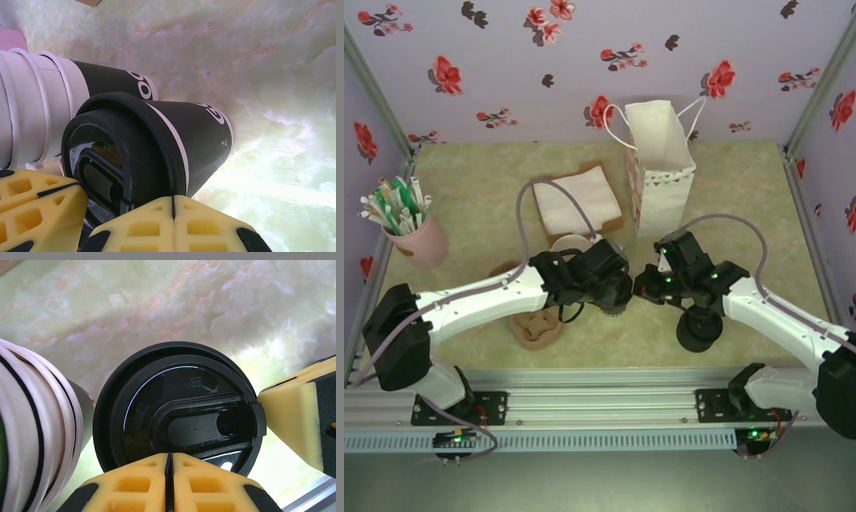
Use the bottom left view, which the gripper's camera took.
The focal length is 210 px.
<question>distance from camera to the point at (283, 289)?
1. 243 millimeters
2. 435 millimeters
3. 779 millimeters
4. 1397 millimeters</question>
<answer>1</answer>
<question>What is the depth value of the point at (113, 399)?
1. 100 millimeters
2. 190 millimeters</question>
<answer>1</answer>
<question>Is the point at (52, 331) less than 340 millimeters from the camera?
1. Yes
2. No</question>
<answer>1</answer>
